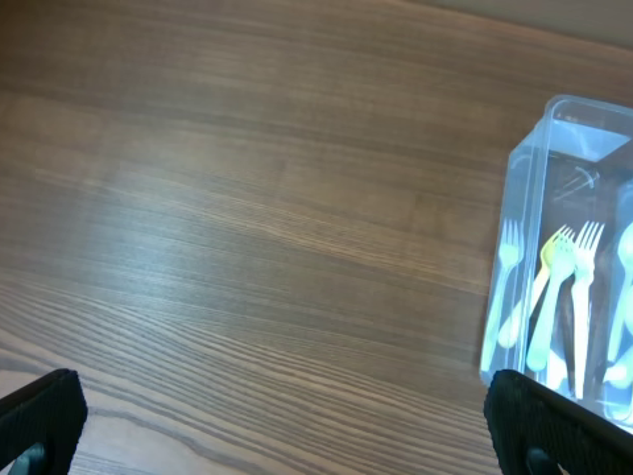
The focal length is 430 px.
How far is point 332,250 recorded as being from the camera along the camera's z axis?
500mm

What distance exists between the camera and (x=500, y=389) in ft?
0.307

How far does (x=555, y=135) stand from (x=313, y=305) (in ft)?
1.116

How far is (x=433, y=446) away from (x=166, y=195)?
0.406 metres

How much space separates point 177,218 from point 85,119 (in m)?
0.185

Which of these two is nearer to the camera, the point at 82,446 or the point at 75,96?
the point at 82,446

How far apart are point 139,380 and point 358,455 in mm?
243

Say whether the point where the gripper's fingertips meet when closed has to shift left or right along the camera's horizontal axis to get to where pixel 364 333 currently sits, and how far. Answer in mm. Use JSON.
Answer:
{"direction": "right", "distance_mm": 59}

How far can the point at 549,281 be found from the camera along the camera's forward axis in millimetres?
505

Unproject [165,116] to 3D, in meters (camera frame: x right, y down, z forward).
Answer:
(-0.193, -0.154, 0.533)

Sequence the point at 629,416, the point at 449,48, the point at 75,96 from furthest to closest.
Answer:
1. the point at 449,48
2. the point at 75,96
3. the point at 629,416

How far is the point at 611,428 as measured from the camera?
0.069 metres

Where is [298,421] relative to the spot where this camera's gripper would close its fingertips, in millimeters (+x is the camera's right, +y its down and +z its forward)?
(-12, 159, 352)

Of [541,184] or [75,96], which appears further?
[75,96]

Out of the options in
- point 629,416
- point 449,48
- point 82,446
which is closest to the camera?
point 82,446

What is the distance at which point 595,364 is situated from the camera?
483mm

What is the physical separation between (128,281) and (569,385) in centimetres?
49.7

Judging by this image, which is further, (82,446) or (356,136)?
(356,136)

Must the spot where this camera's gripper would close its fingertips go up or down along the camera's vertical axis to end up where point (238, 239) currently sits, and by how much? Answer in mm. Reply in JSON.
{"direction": "up", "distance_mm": 32}

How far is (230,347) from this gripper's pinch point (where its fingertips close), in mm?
387

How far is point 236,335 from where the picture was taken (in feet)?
1.527

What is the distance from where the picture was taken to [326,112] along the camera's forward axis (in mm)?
549

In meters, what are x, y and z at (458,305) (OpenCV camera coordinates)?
(0.159, 0.076, 0.492)

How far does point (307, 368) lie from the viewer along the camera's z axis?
461 mm

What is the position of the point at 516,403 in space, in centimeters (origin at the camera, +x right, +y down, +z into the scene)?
(3.9, 3.3, 8.7)

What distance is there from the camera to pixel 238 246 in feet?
1.618

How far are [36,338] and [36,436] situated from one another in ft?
1.512
